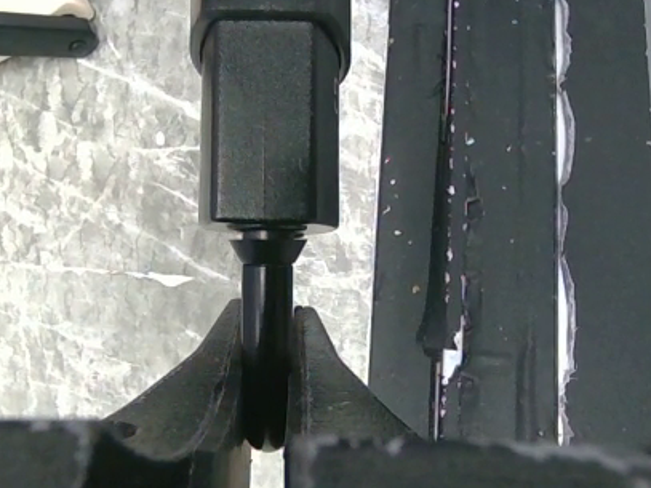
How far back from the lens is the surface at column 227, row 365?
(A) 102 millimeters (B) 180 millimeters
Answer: (A)
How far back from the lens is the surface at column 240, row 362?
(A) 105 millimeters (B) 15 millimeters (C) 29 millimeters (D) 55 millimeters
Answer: (A)
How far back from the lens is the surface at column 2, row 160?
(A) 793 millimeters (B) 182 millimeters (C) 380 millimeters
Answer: (C)
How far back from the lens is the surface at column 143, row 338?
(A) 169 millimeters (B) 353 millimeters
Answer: (B)
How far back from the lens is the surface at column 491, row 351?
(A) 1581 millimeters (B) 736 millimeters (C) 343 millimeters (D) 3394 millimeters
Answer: (C)
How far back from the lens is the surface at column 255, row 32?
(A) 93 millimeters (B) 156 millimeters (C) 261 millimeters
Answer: (A)
